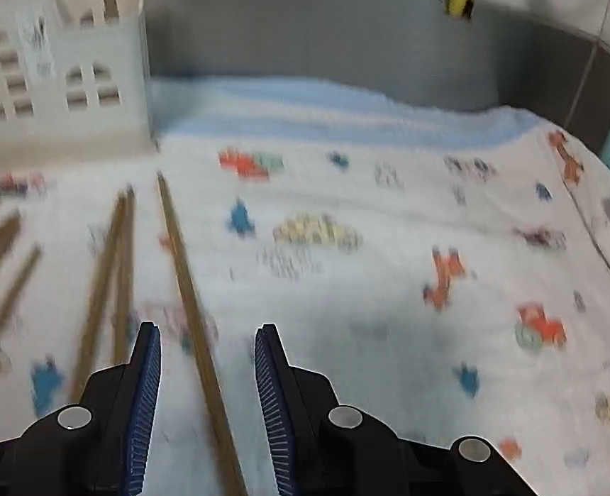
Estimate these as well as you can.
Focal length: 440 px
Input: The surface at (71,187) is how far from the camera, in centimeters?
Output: 26.8 centimeters
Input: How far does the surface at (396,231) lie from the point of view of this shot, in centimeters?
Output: 27.9 centimeters
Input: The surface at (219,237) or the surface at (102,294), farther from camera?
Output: the surface at (219,237)
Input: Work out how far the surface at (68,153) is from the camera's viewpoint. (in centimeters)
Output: 27.6 centimeters
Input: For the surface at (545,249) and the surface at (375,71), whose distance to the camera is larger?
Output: the surface at (375,71)
